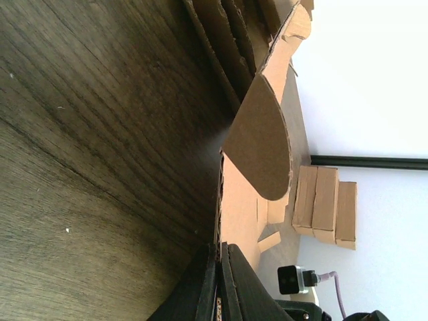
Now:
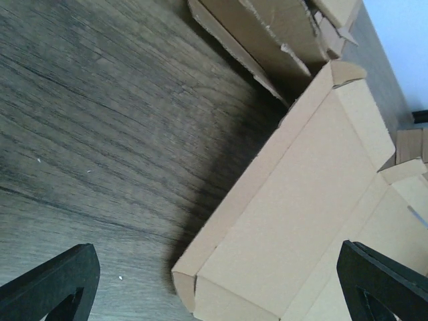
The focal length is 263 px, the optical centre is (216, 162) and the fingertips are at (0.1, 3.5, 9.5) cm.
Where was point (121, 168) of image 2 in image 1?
[91, 116]
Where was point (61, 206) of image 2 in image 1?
[24, 133]
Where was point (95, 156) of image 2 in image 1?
[70, 94]
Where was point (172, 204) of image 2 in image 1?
[129, 168]
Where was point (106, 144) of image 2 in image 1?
[82, 87]
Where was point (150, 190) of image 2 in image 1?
[113, 148]
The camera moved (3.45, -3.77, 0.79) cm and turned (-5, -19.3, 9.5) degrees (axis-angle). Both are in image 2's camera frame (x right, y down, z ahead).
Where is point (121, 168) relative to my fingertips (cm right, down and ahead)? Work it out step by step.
Match in image 1: (91, 116)
Lens distortion: small
With the camera's turn undone = (91, 116) rotated by (5, 19.3, -9.5) degrees = (179, 110)
Disparity in x = 179 - 121 = 58 px
Pixels from centre = 179 - 216 = -37 px
Depth = (focal length * move right - pixels from centre * move ahead) / disparity = (263 * 3.45 - (-37) * 0.79) / 58 = (907.35 - (-29.23)) / 58 = 936.58 / 58 = 16.1 cm
Right of the camera = (x - centre x) * depth / focal length = (121 - 216) * 16.1 / 263 = -5.8 cm
Down from the camera = (y - centre y) * depth / focal length = (168 - 162) * 16.1 / 263 = 0.4 cm
Offset = (right, down, depth) - fingertips = (-5.8, 0.4, 16.1) - (0.1, 3.5, 9.5) = (-5.9, -3.1, 6.6) cm
Between the fingers? no
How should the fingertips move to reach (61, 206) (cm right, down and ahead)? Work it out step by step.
Match in image 1: (24, 133)
Lens distortion: small
With the camera's turn undone = (24, 133) rotated by (5, 19.3, -9.5) degrees = (132, 137)
Disparity in x = 132 - 61 = 71 px
Pixels from centre = 132 - 216 = -84 px
Depth = (focal length * move right - pixels from centre * move ahead) / disparity = (263 * 3.45 - (-84) * 0.79) / 71 = (907.35 - (-66.36)) / 71 = 973.71 / 71 = 13.7 cm
Right of the camera = (x - centre x) * depth / focal length = (61 - 216) * 13.7 / 263 = -8.1 cm
Down from the camera = (y - centre y) * depth / focal length = (206 - 162) * 13.7 / 263 = 2.3 cm
Offset = (right, down, depth) - fingertips = (-8.1, 2.3, 13.7) - (0.1, 3.5, 9.5) = (-8.2, -1.2, 4.2) cm
Between the fingers? no
